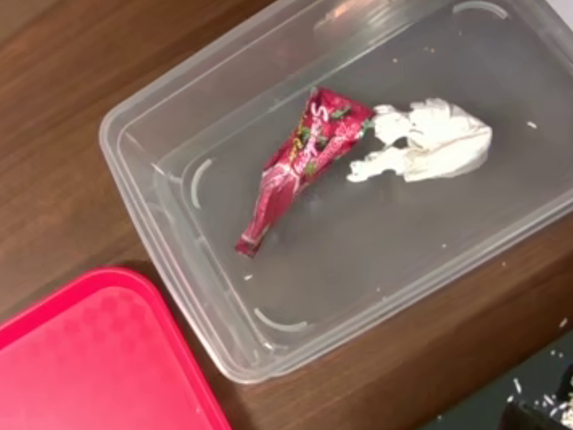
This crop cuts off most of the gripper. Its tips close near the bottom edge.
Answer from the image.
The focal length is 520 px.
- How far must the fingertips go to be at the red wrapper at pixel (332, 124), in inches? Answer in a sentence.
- I estimate 12.1 in.
